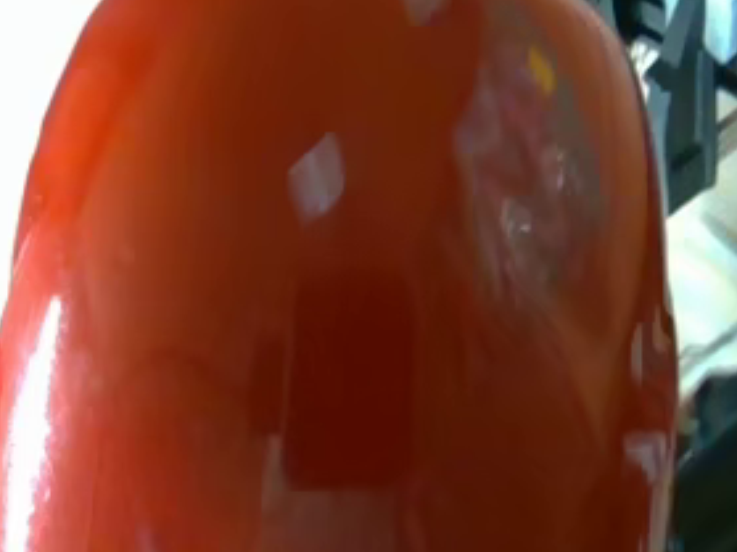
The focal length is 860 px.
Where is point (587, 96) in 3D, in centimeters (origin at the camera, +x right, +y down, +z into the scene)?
(1.8, -1.5, 7.2)

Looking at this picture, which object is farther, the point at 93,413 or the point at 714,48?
the point at 714,48

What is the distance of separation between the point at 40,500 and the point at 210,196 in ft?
0.09

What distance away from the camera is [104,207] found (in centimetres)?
6.3

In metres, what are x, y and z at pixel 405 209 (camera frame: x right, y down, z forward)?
(0.003, -0.005, 0.062)

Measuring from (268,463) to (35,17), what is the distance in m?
2.63

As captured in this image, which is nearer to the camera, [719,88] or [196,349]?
[196,349]

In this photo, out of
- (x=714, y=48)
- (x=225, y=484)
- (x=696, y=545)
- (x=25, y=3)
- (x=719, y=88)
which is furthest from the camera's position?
(x=25, y=3)

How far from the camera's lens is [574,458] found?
65 millimetres

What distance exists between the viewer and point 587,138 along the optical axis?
0.232 ft

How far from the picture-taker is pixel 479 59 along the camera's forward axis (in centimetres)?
6.6

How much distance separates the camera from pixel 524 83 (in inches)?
2.66

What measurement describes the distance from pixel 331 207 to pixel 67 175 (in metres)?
0.02

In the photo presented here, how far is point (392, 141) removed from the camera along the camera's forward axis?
62 millimetres

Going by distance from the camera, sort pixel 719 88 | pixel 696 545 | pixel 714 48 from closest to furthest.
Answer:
pixel 696 545
pixel 714 48
pixel 719 88

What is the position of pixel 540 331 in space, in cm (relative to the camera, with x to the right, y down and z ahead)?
(1.3, 0.4, 6.5)

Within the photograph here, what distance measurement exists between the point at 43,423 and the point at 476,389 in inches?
1.27

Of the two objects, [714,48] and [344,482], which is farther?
[714,48]

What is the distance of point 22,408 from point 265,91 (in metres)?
0.03

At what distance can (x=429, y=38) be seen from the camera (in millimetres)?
65

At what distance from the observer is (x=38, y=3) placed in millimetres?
2367

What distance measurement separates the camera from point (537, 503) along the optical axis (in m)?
0.06
